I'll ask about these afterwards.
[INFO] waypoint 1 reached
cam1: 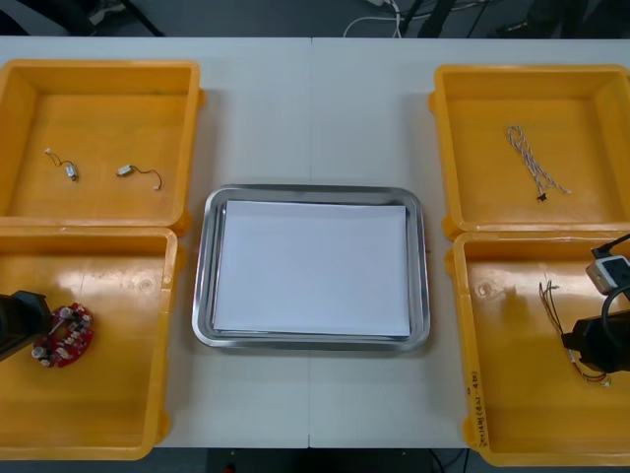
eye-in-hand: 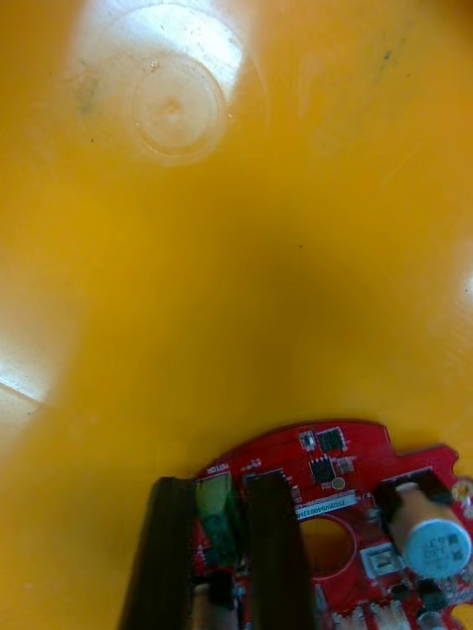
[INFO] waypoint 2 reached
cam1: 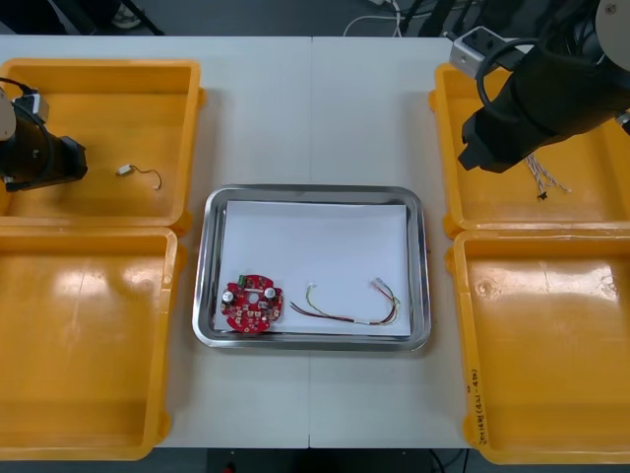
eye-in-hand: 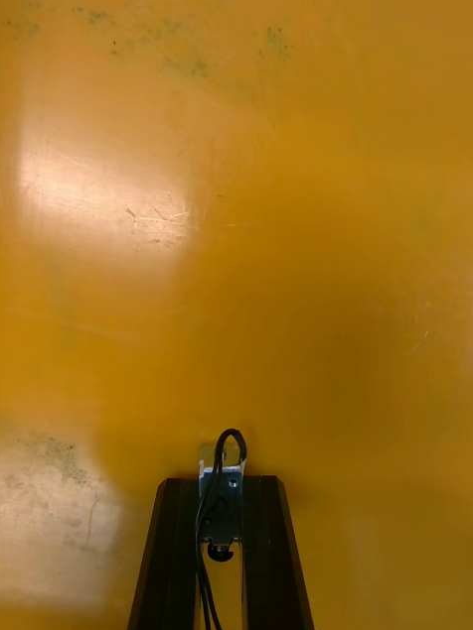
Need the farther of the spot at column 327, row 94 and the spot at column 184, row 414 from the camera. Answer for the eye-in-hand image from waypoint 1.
the spot at column 184, row 414
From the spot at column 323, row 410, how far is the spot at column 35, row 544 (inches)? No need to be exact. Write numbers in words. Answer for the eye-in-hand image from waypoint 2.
three inches
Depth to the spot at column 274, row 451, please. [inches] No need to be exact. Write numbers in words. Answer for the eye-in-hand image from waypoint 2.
four inches
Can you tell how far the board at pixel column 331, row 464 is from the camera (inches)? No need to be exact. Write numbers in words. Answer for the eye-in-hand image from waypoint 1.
four inches
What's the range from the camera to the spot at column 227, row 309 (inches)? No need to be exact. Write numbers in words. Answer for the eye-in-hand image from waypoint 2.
four inches
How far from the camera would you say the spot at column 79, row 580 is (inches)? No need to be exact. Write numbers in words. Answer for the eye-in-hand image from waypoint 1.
five inches
